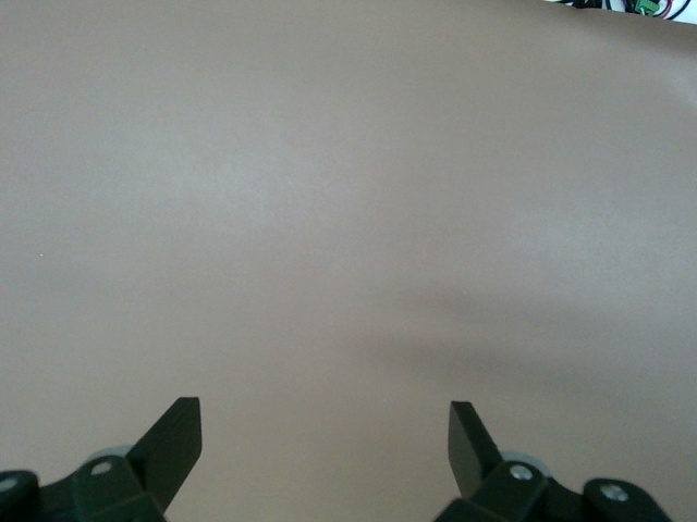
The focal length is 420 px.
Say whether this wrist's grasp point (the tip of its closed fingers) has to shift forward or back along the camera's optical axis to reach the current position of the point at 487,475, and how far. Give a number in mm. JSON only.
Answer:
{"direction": "back", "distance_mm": 51}

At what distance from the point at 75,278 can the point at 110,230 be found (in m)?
0.091

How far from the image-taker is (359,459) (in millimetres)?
633

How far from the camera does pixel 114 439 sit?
636 millimetres

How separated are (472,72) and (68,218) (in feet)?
2.037

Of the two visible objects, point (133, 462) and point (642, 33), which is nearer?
point (133, 462)

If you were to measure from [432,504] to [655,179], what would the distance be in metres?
0.577

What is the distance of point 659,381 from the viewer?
2.027 ft

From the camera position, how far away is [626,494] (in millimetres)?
94

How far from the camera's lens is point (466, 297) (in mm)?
614

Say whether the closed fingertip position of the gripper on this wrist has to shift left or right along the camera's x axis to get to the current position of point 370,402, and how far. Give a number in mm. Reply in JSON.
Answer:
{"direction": "right", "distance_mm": 38}

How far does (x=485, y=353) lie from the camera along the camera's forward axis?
61.9 cm

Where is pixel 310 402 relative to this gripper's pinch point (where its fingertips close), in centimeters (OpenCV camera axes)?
(-5.1, 14.2, 46.3)

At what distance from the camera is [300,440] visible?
63.2 cm

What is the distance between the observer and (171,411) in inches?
5.29

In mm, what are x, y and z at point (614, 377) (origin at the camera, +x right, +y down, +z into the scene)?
(389, 166, 618)

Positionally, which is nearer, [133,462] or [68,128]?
[133,462]

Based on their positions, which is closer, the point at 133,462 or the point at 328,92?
the point at 133,462

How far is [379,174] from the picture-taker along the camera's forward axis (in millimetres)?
604

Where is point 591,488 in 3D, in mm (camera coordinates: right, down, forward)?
(56, 53, 98)

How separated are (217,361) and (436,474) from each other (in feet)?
1.213

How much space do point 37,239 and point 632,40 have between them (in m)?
0.900

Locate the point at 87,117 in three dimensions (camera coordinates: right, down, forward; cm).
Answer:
(-38.2, -21.4, 60.4)

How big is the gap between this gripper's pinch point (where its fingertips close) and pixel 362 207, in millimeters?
467

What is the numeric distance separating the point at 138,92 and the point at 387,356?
1.717 feet
